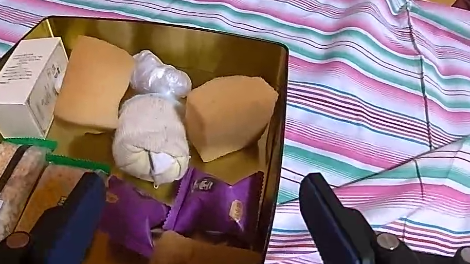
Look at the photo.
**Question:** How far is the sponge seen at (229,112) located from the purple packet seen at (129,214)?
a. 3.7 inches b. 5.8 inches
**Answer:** a

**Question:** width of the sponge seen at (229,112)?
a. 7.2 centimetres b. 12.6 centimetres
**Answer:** a

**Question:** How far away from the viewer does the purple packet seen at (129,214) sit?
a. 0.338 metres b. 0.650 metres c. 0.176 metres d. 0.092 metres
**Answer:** c

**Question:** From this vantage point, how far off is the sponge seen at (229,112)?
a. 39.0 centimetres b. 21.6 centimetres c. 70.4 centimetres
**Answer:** b

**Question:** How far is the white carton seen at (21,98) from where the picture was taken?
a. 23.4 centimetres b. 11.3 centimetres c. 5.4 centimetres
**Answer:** a

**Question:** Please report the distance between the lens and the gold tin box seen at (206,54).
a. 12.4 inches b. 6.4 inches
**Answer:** a

